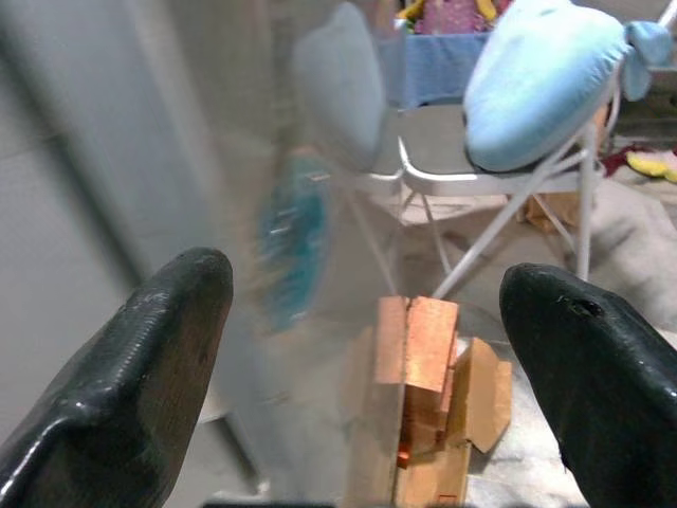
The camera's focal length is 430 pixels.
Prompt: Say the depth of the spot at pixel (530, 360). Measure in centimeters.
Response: 9.0 cm

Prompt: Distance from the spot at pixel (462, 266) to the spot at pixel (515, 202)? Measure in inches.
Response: 6.5 in

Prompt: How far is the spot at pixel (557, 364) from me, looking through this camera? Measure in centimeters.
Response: 7.9 cm

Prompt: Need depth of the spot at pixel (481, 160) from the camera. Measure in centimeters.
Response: 75.9 cm

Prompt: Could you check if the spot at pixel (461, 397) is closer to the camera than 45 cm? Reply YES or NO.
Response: NO

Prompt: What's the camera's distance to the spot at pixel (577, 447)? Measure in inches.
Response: 2.9 in

